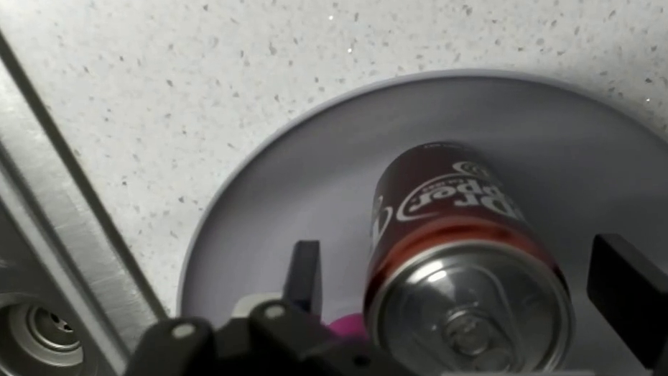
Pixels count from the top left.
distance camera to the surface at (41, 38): 23.1 centimeters
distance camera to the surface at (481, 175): 18.0 centimeters
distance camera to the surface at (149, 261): 26.5 centimeters
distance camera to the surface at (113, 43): 22.8 centimeters
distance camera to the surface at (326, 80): 22.4 centimeters
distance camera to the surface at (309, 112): 21.2 centimeters
